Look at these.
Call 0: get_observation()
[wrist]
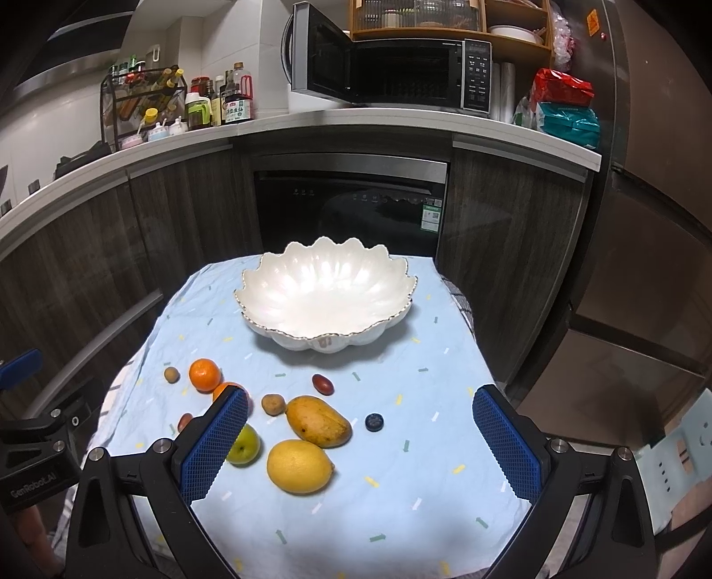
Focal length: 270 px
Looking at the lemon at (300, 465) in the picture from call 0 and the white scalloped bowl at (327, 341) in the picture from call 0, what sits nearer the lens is the lemon.
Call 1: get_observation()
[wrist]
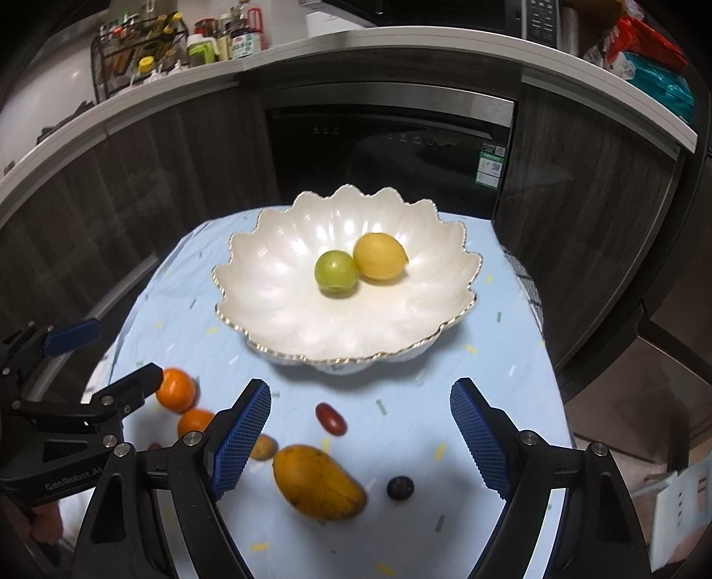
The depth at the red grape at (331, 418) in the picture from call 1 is 8 in.
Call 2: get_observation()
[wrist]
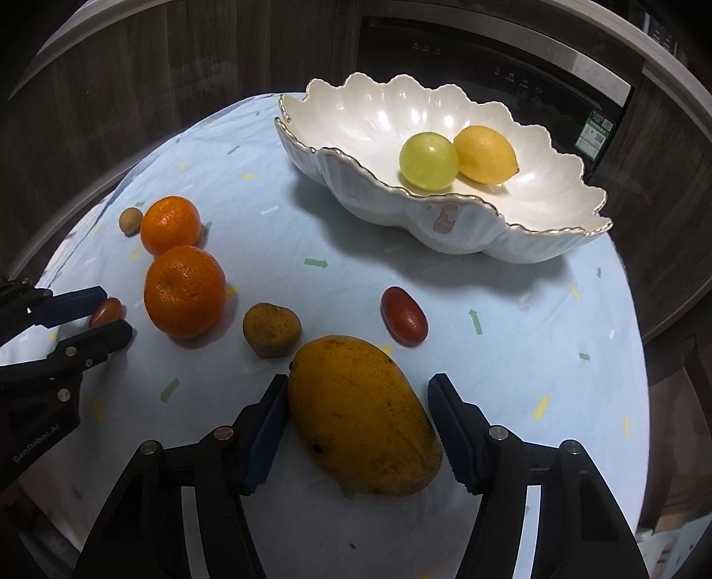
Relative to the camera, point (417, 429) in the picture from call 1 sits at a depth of 8 in.
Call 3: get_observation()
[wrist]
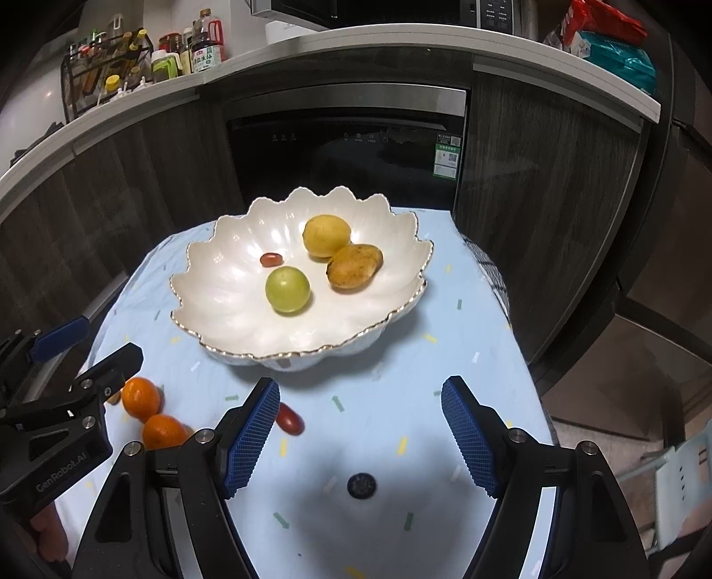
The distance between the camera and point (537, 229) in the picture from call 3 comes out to 17 in.
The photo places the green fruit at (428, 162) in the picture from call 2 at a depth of 7 in.
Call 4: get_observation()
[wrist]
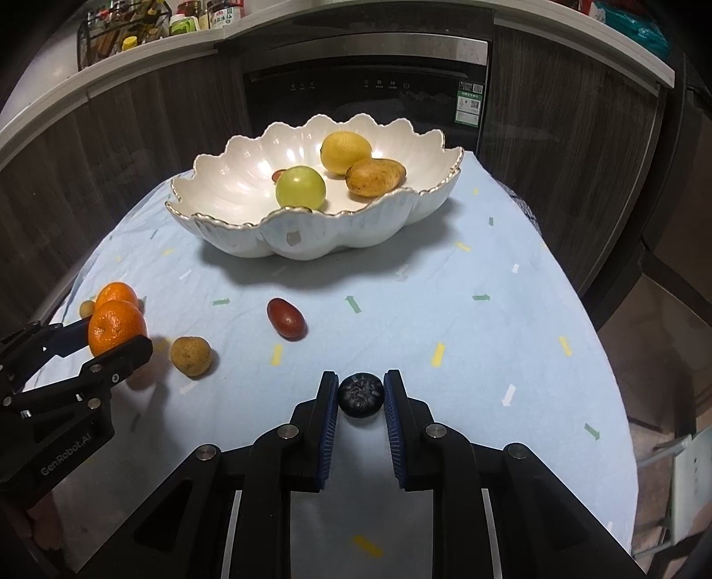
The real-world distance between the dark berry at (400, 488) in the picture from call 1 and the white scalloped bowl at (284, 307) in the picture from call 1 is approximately 9 in.
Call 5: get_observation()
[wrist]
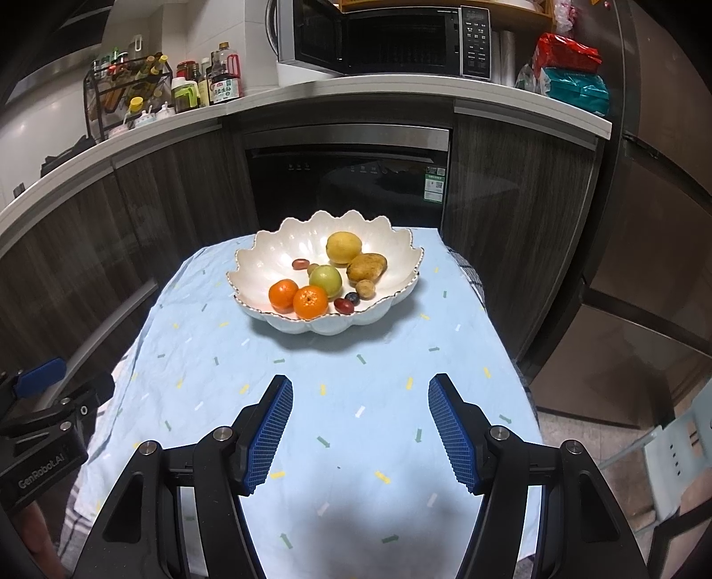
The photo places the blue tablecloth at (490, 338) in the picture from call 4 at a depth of 6 in.
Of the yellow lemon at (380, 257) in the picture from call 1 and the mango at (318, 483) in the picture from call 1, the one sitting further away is the yellow lemon.
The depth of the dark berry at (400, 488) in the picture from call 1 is 7 in.
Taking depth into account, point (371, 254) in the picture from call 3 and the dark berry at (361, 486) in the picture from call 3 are 9 in apart.
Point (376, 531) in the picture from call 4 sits 4 in from the camera.
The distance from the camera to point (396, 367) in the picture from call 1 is 10 in.
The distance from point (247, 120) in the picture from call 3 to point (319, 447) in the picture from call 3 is 27 in.
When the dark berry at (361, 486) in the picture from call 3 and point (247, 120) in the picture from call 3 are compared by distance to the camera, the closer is the dark berry at (361, 486) in the picture from call 3.
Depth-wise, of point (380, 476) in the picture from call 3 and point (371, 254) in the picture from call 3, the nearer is point (380, 476) in the picture from call 3.
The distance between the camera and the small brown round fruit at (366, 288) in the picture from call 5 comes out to 15 in.
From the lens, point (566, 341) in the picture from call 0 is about 19 in away.
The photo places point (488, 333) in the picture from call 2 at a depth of 6 in.
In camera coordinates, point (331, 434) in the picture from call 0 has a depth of 10 in.
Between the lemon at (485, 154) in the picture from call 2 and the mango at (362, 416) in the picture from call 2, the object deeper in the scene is the lemon.
